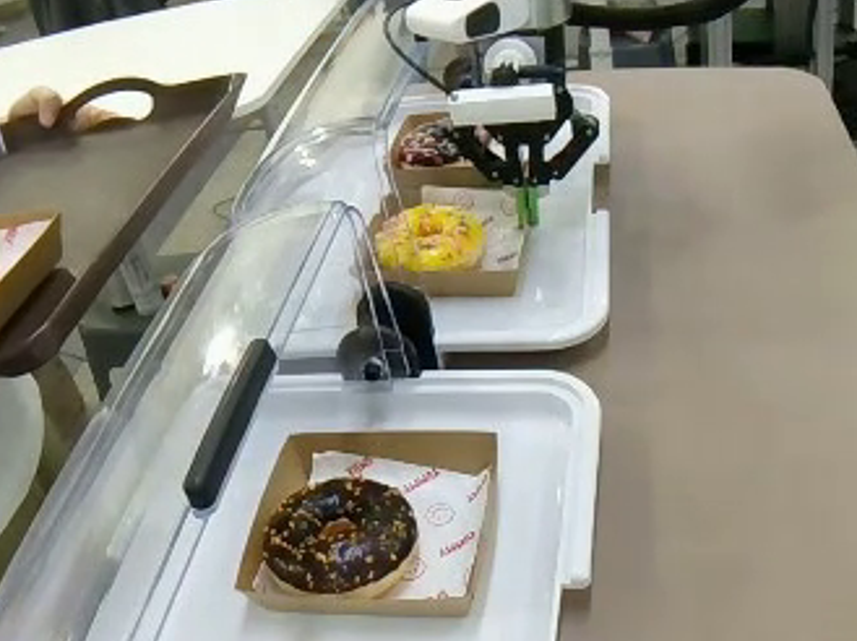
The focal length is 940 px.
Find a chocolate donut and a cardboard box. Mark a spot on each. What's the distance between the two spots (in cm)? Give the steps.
Chocolate donut: at (345, 538), depth ≈ 55.3 cm
Cardboard box: at (454, 449), depth ≈ 60.3 cm
Offset across the image ≈ 8.3 cm
Depth offset = 60.3 − 55.3 = 5.0 cm
Total distance = √(offset across the image² + depth offset²) = √(8.3² + 5.0²) = 9.7 cm
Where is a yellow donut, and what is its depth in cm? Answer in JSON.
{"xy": [431, 238], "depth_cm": 76.5}
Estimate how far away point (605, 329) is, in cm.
70.4
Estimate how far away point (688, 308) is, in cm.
71.0
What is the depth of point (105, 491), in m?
0.398
